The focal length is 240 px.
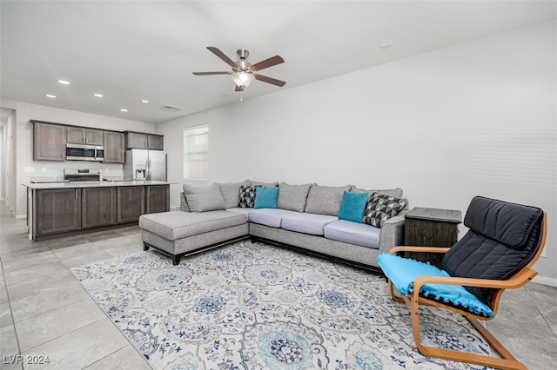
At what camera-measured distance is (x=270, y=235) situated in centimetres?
376

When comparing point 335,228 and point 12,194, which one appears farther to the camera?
point 12,194

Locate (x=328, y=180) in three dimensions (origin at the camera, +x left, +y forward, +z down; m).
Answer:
(-0.88, 4.24, -0.08)

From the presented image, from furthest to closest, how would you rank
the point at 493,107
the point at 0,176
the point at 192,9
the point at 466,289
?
the point at 0,176
the point at 493,107
the point at 192,9
the point at 466,289

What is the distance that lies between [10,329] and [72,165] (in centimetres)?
618

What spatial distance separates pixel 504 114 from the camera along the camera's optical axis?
9.17 ft

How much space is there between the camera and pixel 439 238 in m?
2.44

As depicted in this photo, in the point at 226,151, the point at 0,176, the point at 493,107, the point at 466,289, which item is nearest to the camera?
the point at 466,289

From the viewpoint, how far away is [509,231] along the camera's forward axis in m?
1.64

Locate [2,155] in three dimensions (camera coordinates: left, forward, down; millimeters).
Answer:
(9528, 8281, -1035)

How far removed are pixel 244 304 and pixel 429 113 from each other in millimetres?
3310

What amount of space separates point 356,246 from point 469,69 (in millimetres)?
2607

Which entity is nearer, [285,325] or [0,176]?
[285,325]

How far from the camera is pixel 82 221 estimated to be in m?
4.41

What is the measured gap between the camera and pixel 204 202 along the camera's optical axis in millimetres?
3893

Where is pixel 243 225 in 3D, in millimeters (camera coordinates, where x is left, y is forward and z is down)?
(578, 3936, 663)

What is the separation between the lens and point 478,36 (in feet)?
9.40

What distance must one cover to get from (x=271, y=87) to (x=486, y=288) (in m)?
4.23

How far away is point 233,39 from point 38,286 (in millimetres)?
3397

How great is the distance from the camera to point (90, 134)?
6480mm

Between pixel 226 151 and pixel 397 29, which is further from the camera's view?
pixel 226 151

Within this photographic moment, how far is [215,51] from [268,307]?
246 cm

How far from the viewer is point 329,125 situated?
4.20m
